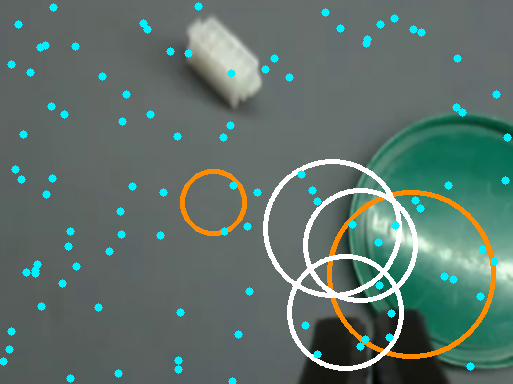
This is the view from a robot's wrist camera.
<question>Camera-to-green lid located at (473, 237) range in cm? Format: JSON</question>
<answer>{"estimate_cm": 29.2}</answer>
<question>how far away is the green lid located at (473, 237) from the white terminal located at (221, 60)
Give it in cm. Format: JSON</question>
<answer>{"estimate_cm": 10.4}</answer>
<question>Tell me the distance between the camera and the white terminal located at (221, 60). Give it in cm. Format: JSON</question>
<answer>{"estimate_cm": 28.2}</answer>
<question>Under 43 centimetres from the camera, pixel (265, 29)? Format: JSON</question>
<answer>{"estimate": true}</answer>
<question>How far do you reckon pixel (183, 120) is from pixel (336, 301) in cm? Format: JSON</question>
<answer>{"estimate_cm": 8.1}</answer>
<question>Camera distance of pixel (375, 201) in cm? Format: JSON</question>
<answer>{"estimate_cm": 29.3}</answer>
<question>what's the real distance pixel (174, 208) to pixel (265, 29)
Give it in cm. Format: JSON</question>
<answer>{"estimate_cm": 7.3}</answer>
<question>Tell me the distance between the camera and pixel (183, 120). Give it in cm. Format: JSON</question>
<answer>{"estimate_cm": 29.9}</answer>
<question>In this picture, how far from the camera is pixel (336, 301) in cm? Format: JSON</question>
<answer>{"estimate_cm": 28.7}</answer>
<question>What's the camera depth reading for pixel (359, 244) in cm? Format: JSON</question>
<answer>{"estimate_cm": 28.9}</answer>
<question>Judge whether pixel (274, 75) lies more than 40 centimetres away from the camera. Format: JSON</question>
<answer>{"estimate": false}</answer>
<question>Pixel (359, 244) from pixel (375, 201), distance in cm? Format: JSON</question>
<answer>{"estimate_cm": 1.6}</answer>
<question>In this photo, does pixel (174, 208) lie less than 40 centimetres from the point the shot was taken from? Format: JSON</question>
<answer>{"estimate": true}</answer>
